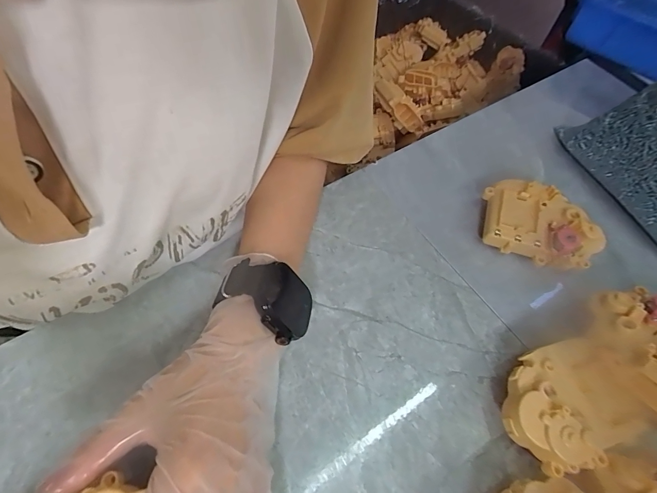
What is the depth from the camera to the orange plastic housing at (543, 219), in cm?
33.2
